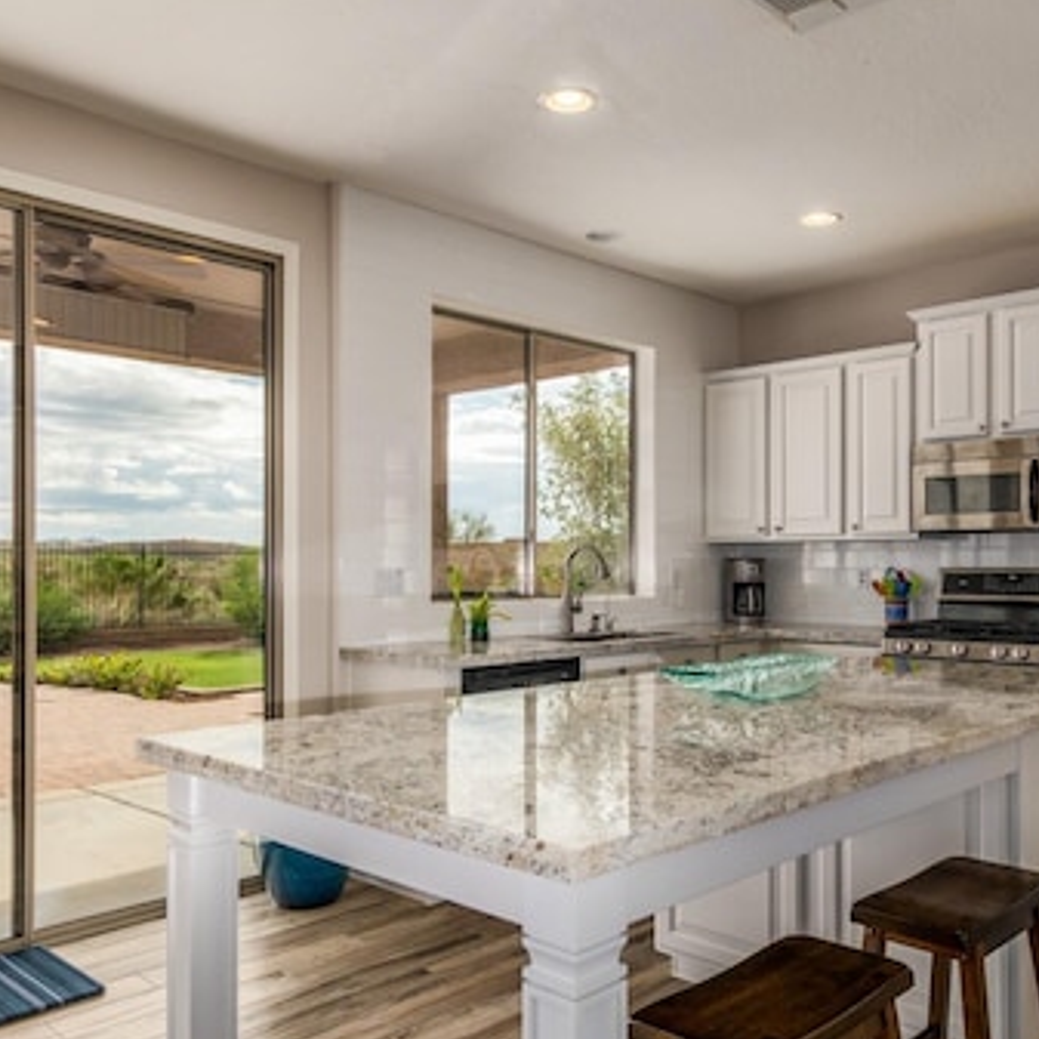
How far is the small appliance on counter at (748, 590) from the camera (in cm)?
580.1
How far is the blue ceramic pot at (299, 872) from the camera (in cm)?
365.6
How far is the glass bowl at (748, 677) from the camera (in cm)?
245.7
